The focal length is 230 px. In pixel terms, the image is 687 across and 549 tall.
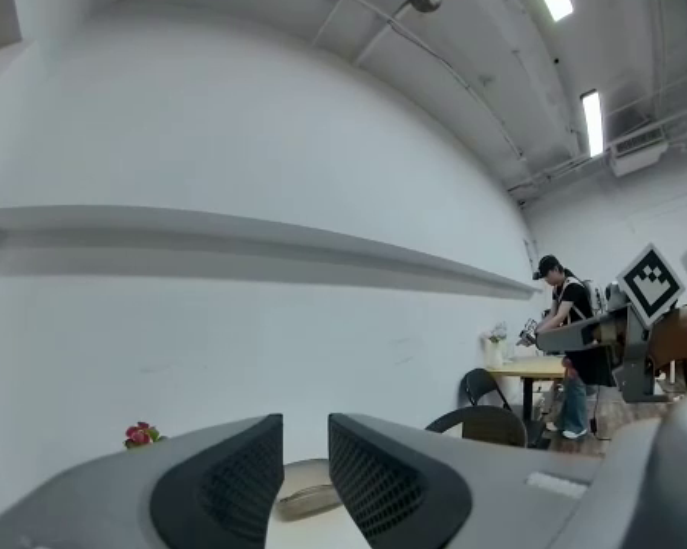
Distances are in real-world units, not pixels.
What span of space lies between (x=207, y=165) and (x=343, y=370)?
90.3cm

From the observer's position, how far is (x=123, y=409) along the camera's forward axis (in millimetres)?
409

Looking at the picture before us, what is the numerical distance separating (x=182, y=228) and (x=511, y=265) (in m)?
2.886

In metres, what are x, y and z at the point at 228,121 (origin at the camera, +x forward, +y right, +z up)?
(0.723, -0.400, 0.584)

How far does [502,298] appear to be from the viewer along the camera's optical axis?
2341 mm

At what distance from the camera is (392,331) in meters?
1.134

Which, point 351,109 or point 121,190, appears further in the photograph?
point 351,109

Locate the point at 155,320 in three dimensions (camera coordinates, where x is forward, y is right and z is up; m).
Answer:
(0.550, -0.567, -0.127)

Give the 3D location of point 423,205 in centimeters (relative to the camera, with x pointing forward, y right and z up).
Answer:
(133.3, 46.5, 40.3)

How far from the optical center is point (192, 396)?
0.544 meters

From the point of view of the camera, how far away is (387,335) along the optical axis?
1107mm

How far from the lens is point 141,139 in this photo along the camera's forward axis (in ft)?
1.683

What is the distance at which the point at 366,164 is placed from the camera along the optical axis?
111.9 cm

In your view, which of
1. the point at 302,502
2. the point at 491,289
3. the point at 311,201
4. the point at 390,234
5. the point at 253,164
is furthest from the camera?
the point at 491,289

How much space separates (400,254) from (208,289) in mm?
902

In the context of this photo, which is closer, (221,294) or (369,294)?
(221,294)

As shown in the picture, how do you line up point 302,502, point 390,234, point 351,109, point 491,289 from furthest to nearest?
1. point 491,289
2. point 351,109
3. point 390,234
4. point 302,502

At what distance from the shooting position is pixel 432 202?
4.689 feet

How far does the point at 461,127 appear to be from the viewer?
7.831 feet

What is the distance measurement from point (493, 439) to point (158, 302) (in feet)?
5.132

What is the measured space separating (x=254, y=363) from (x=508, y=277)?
242.9 cm

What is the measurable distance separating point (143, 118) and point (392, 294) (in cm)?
129.7

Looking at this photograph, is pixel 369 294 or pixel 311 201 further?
pixel 369 294
